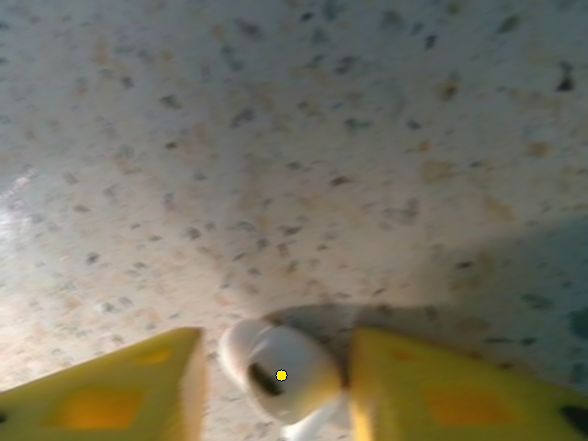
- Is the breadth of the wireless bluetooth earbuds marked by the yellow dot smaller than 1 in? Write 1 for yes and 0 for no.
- 1
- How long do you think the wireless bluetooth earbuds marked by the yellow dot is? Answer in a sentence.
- The maximum extent of the wireless bluetooth earbuds marked by the yellow dot is roughly 1.0 in.
